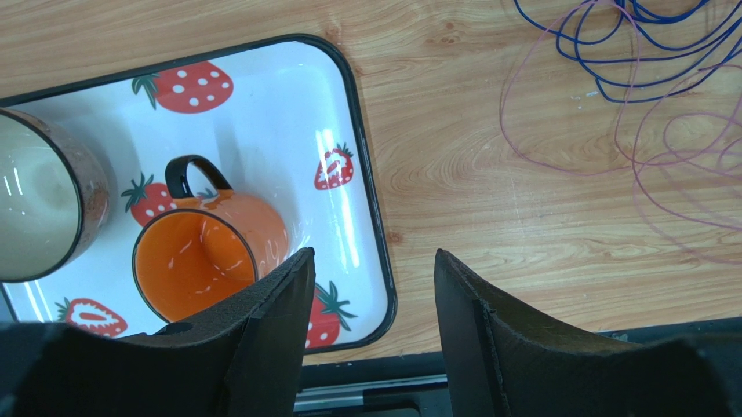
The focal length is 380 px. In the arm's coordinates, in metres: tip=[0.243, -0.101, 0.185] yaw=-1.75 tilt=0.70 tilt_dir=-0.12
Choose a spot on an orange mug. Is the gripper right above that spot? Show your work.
Orange mug: pixel (212, 245)
Where the gripper would land: (386, 198)
Offset right in the picture ≈ -0.152 m
Offset up in the picture ≈ -0.043 m
Picture right, in the arm's axes = (cos(yaw), sin(yaw)) = (cos(-1.75), sin(-1.75)) = (-0.178, -0.984)
Picture up, in the arm's axes = (-sin(yaw), cos(yaw)) = (0.984, -0.178)
Move = offset right · picture right + offset up · picture up = -0.152 · (-0.178, -0.984) + (-0.043) · (0.984, -0.178) = (-0.015, 0.157) m
Target = tip + move = (0.243, -0.101) + (-0.015, 0.157) = (0.228, 0.056) m
Distance to move = √((-0.015)² + 0.157²) = 0.158 m
Lined up (within 0.02 m)? 0.158 ≥ 0.02, so no
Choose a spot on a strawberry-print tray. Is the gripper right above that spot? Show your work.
Strawberry-print tray: pixel (251, 106)
Where the gripper would land: (386, 198)
Offset right in the picture ≈ -0.112 m
Offset up in the picture ≈ 0.076 m
Picture right, in the arm's axes = (cos(yaw), sin(yaw)) = (cos(-1.75), sin(-1.75)) = (-0.178, -0.984)
Picture up, in the arm's axes = (-sin(yaw), cos(yaw)) = (0.984, -0.178)
Move = offset right · picture right + offset up · picture up = -0.112 · (-0.178, -0.984) + 0.076 · (0.984, -0.178) = (0.095, 0.097) m
Target = tip + move = (0.243, -0.101) + (0.095, 0.097) = (0.338, -0.004) m
Distance to move = √(0.095² + 0.097²) = 0.136 m
Lined up (within 0.02 m)? 0.136 ≥ 0.02, so no
